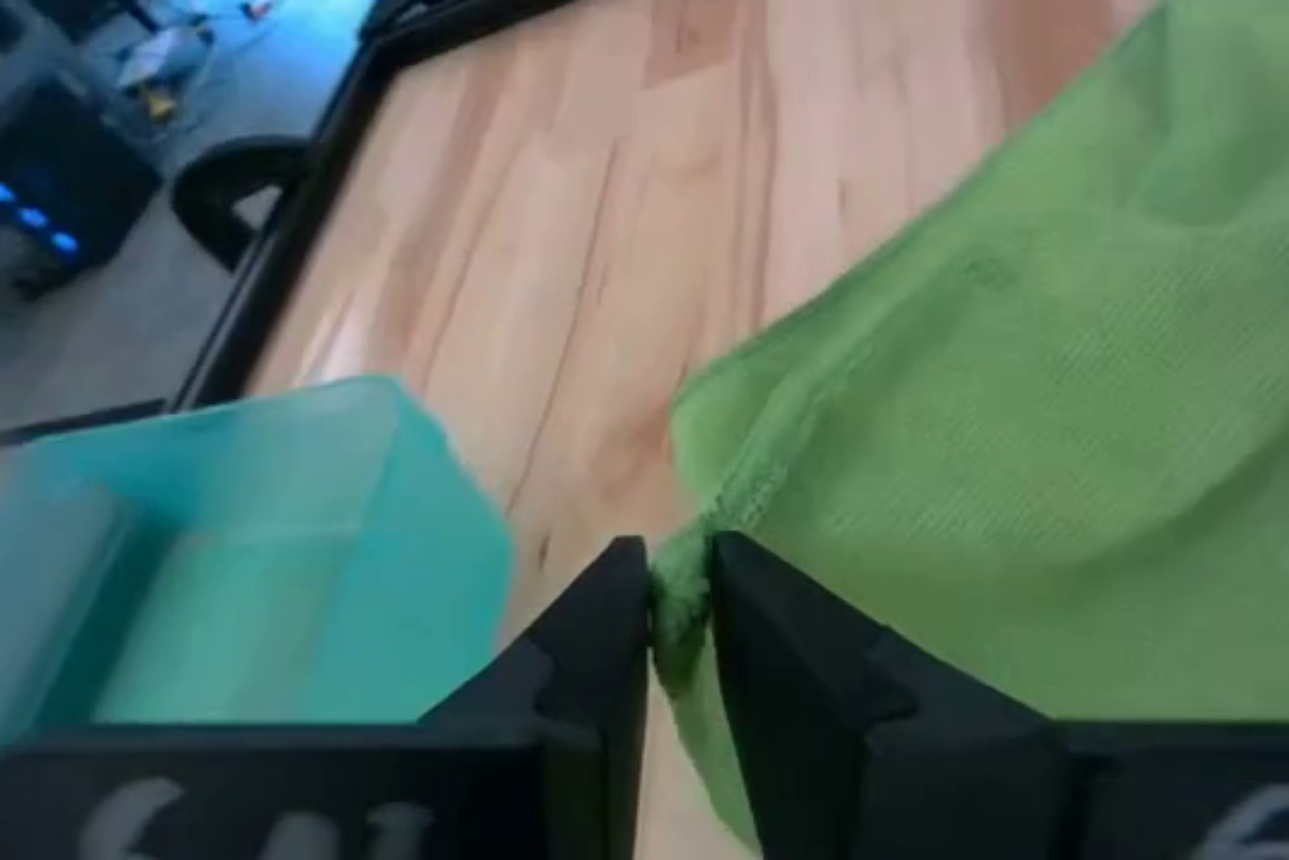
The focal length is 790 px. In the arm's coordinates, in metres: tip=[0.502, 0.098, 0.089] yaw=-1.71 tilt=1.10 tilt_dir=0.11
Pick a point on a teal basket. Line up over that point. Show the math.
Teal basket: at (231, 565)
Where the gripper would land: (817, 750)
Error right in the picture ≈ -0.195 m
Error up in the picture ≈ 0.089 m
Picture right, in the arm's axes = (cos(yaw), sin(yaw)) = (cos(-1.71), sin(-1.71)) = (-0.139, -0.990)
Picture up, in the arm's axes = (-sin(yaw), cos(yaw)) = (0.990, -0.139)
Move = error right × picture right + error up × picture up = -0.195 × (-0.139, -0.990) + 0.089 × (0.990, -0.139) = (0.115, 0.181) m
Target = tip + move = (0.502, 0.098) + (0.115, 0.181) = (0.617, 0.279) m
Distance to move = √(0.115² + 0.181²) = 0.214 m
Already lined up (within 0.02 m)? 0.214 ≥ 0.02, so no
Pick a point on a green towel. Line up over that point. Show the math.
Green towel: at (1038, 437)
Where the gripper would land: (817, 750)
Error right in the picture ≈ 0.061 m
Error up in the picture ≈ 0.048 m
Picture right, in the arm's axes = (cos(yaw), sin(yaw)) = (cos(-1.71), sin(-1.71)) = (-0.139, -0.990)
Picture up, in the arm's axes = (-sin(yaw), cos(yaw)) = (0.990, -0.139)
Move = error right × picture right + error up × picture up = 0.061 × (-0.139, -0.990) + 0.048 × (0.990, -0.139) = (0.039, -0.067) m
Target = tip + move = (0.502, 0.098) + (0.039, -0.067) = (0.541, 0.031) m
Distance to move = √(0.039² + (-0.067)²) = 0.078 m
Already lined up (within 0.02 m)? 0.078 ≥ 0.02, so no
